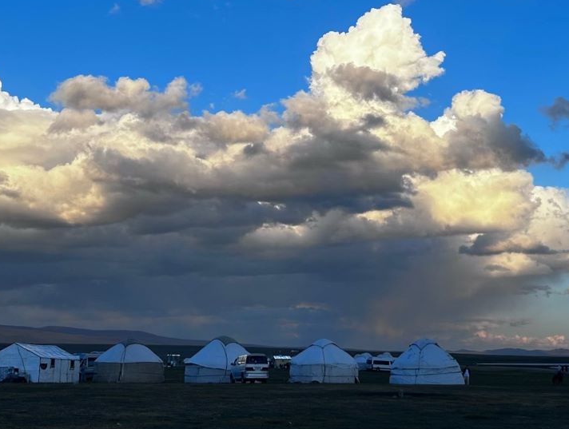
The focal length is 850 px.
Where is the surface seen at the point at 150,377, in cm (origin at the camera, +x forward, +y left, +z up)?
(7292, 1146, -1396)

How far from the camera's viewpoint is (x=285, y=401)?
151 ft

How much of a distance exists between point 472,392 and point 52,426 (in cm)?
3508

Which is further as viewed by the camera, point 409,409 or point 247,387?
point 247,387

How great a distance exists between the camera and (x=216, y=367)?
246 feet

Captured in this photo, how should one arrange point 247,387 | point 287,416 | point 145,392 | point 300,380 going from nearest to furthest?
point 287,416, point 145,392, point 247,387, point 300,380

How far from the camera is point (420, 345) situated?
73.5m

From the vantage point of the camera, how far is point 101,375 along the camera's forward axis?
7374cm

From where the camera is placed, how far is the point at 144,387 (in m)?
62.8

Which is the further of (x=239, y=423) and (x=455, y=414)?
(x=455, y=414)

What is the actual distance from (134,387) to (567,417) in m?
34.2

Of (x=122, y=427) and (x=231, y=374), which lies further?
(x=231, y=374)

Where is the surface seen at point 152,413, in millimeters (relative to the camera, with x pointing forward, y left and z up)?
(37016, 5741, -8634)

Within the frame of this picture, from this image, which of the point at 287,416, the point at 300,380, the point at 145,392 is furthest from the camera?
the point at 300,380

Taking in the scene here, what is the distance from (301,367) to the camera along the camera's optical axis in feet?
252

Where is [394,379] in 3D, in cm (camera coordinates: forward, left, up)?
(7352, -933, -1403)

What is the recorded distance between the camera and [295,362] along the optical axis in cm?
7722

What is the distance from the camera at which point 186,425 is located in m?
31.7

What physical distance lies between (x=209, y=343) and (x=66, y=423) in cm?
4566

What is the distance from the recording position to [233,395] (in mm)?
51001

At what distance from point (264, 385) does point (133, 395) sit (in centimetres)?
1898

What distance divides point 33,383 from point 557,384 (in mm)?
45722

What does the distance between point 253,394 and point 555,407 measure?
1810 cm
